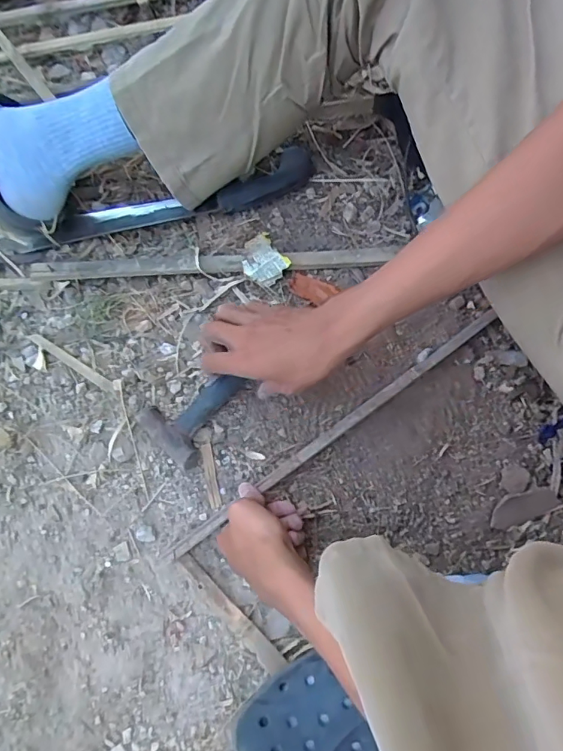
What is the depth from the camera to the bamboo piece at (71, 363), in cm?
58.5
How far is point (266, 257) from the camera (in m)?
0.61
